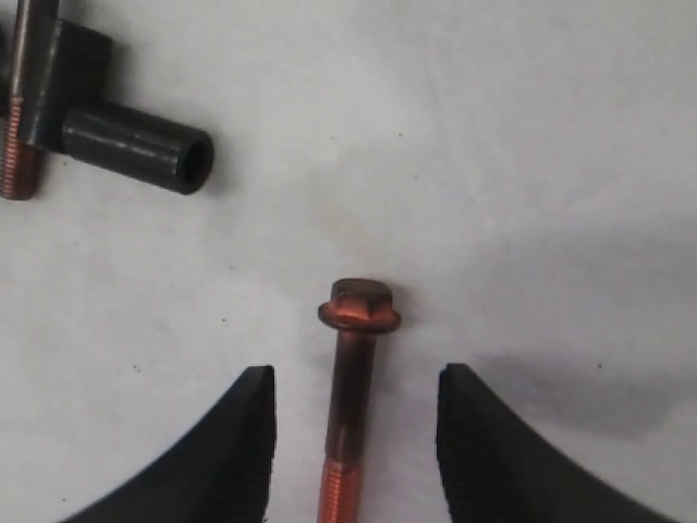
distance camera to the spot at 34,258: 16.7 cm
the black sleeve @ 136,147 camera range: 13.8 cm
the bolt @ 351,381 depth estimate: 13.6 cm
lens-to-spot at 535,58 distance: 13.3 cm
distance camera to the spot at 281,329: 15.0 cm
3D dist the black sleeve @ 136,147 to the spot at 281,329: 6.1 cm
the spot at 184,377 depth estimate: 15.7 cm
